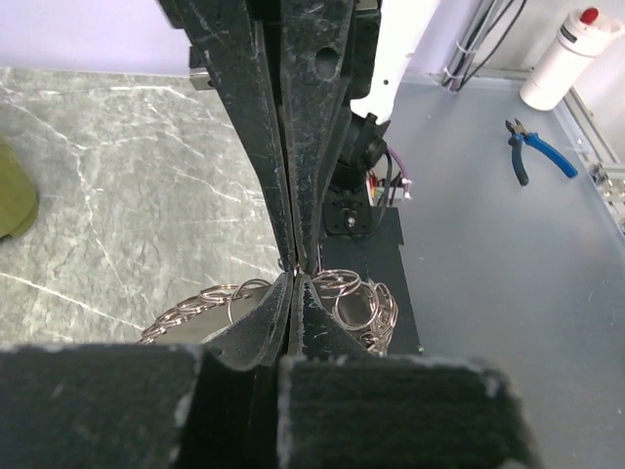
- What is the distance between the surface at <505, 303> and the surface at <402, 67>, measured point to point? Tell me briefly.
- Roughly 34.0 cm in a straight line.
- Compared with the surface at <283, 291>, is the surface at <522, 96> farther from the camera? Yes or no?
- Yes.
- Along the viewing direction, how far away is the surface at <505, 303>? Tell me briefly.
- That's 52.3 cm.
